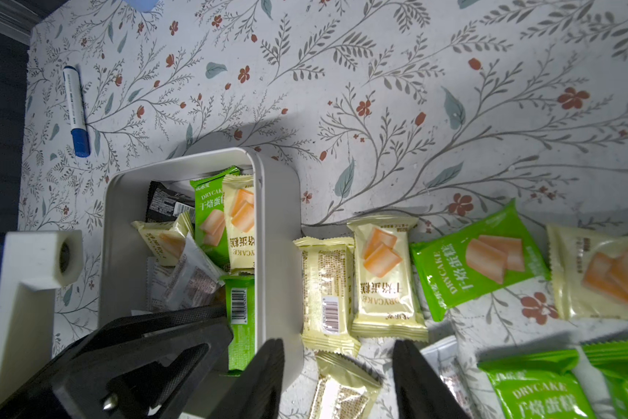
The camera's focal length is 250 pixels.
**Along the approach axis only, how far from the fingertips to the storage box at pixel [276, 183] (centimeters)? Digits only.**
12.2

**Are the gripper and the pale yellow packet at pixel [389, 316] aligned to within 4.5 cm?**
no

**Which way and how far, horizontally and vertically, to line the fingers up with the storage box (centimeters)? Digits only. Count right and up as positive.**
(-5.2, 1.9)

**How much more must the gripper move forward for its fingers to be level with the pale yellow packet at pixel [389, 316] (centimeters)? Digits only.**
6.6

**Determine the left-right offset of the green packet at pixel [484, 258] from the fingertips. [centimeters] Digits only. Use signs: + is right.**
9.2

